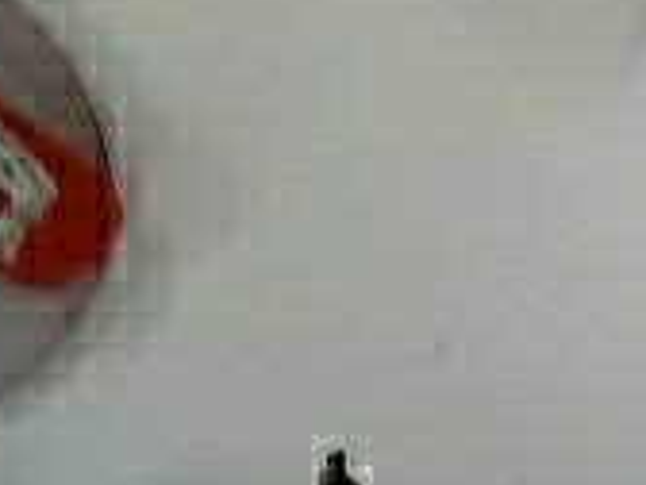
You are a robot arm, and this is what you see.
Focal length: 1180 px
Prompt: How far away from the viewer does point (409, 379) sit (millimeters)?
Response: 591 mm

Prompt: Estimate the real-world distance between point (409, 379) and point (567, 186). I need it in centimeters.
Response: 12.7 cm

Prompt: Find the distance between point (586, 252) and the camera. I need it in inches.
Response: 23.4 in

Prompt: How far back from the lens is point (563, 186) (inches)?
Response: 23.7 in

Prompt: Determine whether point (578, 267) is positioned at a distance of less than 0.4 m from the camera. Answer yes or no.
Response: no

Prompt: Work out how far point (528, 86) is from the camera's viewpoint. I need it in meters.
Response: 0.609 m

